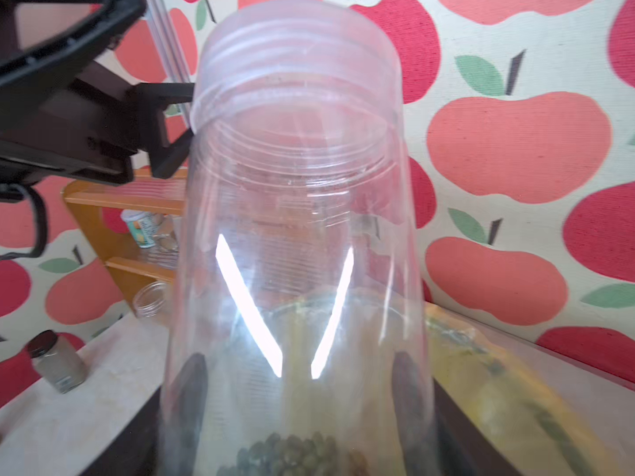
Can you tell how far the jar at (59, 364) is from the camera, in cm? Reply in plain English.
In camera coordinates, the jar at (59, 364) has a depth of 51.8 cm.
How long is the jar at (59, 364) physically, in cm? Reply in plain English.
Physically, the jar at (59, 364) is about 11.0 cm in length.
